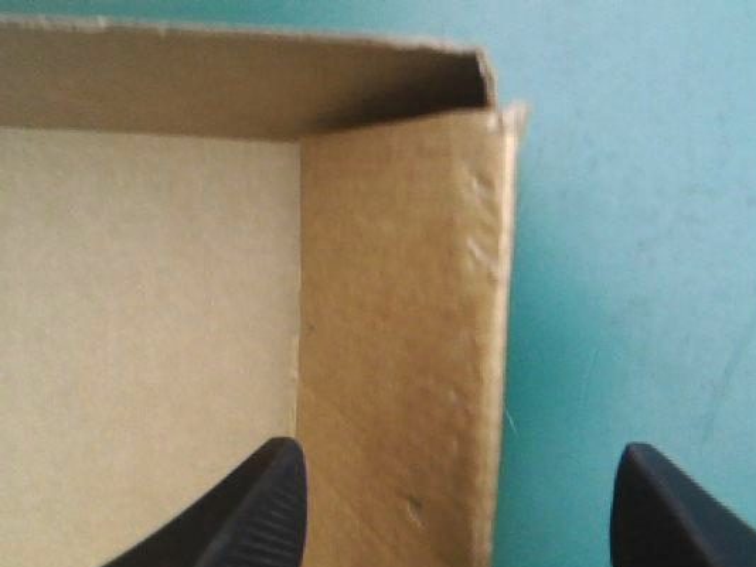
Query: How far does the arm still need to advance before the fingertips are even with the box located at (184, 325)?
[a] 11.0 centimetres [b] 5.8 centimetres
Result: [a] 11.0 centimetres
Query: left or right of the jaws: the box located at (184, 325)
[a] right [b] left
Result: [b] left
